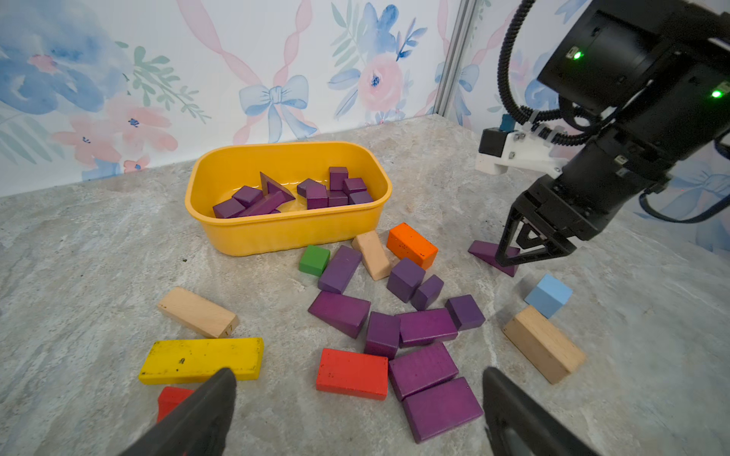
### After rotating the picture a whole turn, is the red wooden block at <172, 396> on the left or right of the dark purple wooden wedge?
left

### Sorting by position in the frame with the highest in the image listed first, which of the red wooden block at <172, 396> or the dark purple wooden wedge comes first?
the dark purple wooden wedge

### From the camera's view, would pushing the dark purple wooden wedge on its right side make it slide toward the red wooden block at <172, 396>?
yes

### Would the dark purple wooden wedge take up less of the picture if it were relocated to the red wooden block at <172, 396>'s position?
no

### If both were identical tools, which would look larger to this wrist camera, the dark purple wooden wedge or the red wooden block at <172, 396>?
the red wooden block

